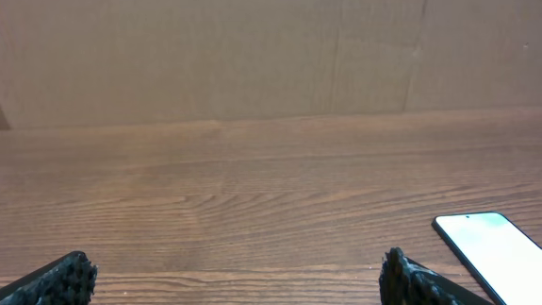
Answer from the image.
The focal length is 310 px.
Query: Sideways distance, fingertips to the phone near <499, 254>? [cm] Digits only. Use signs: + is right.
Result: +24.3
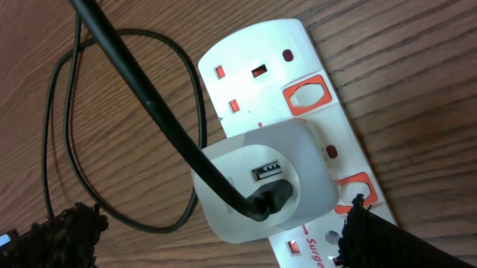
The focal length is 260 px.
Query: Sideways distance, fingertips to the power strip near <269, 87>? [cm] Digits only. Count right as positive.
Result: +2.5
